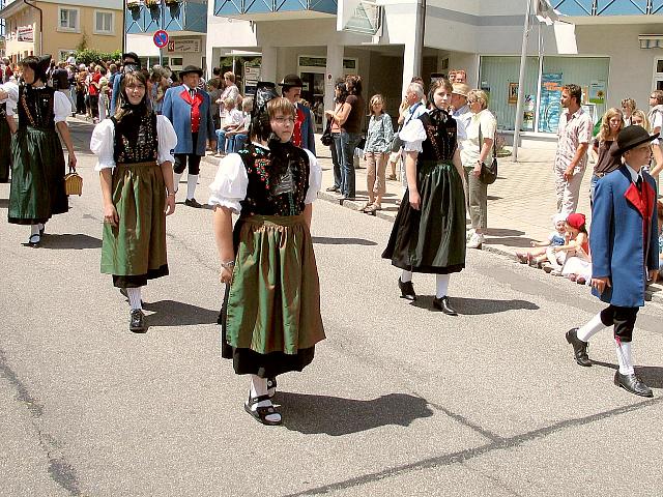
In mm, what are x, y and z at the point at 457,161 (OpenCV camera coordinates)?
(1064, -740, 7043)

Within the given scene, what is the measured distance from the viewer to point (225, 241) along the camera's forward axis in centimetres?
435

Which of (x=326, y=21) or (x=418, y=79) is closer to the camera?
(x=418, y=79)

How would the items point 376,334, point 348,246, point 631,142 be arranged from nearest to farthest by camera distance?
point 631,142, point 376,334, point 348,246

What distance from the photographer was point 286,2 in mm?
24203

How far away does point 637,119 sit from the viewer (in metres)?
10.8

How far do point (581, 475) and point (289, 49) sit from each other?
25.0 metres

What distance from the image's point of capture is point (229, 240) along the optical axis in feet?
14.3

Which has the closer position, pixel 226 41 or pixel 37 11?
pixel 226 41

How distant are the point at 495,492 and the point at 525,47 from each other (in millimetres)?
15534

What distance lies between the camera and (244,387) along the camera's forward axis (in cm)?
505

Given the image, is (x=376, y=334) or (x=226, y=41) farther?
(x=226, y=41)

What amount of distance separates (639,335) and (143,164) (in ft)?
13.7

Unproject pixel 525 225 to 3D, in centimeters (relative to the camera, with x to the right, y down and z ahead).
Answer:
(275, -33, 1179)

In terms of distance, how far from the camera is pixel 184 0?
30578 mm

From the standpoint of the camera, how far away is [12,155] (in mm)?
8602

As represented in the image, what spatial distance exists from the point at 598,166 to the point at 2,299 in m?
6.29

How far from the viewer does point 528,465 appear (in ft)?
13.8

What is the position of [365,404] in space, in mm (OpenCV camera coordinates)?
(200, 925, 4945)

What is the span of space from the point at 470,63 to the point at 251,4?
271 inches

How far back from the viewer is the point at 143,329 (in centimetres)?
611

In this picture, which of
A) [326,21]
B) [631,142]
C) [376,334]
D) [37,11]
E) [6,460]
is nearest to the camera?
[6,460]

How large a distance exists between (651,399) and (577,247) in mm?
3865
